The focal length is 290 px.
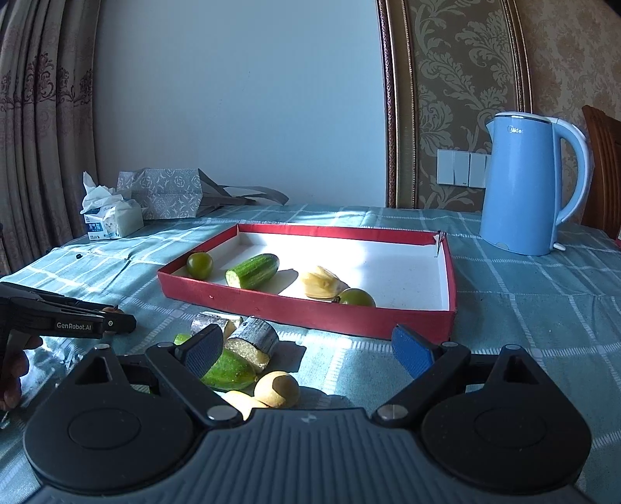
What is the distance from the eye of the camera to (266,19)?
0.664 m

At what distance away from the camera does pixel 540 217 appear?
0.356 meters

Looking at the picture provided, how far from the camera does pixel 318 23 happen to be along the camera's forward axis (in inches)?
24.80

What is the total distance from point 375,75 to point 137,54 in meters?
0.948

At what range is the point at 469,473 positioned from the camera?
3.4 centimetres

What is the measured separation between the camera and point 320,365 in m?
0.215

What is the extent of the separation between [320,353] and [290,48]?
0.833 metres

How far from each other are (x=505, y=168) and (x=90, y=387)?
0.534m

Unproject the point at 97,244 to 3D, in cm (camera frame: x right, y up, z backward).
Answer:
(-47.9, 3.0, -53.3)

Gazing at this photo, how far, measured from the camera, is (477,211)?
0.668 meters

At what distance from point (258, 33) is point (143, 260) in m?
0.755

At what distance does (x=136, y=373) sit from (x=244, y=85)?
91.6 cm

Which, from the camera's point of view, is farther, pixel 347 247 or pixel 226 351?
pixel 347 247

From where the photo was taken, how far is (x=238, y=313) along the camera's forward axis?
280 mm

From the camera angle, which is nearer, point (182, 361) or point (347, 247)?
point (182, 361)

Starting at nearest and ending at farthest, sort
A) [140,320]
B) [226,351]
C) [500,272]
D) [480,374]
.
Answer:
1. [480,374]
2. [226,351]
3. [140,320]
4. [500,272]

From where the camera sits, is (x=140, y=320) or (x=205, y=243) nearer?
(x=140, y=320)

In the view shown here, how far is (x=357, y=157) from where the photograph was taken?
0.743 metres

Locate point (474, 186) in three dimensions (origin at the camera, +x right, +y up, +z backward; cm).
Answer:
(42.6, 18.4, -64.4)

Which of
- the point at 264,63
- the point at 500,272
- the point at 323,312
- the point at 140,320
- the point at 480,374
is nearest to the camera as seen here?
the point at 480,374

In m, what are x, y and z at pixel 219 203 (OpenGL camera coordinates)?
(-0.229, 0.142, -0.720)

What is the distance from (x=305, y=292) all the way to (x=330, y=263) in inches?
3.35

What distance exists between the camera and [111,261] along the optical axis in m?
0.432
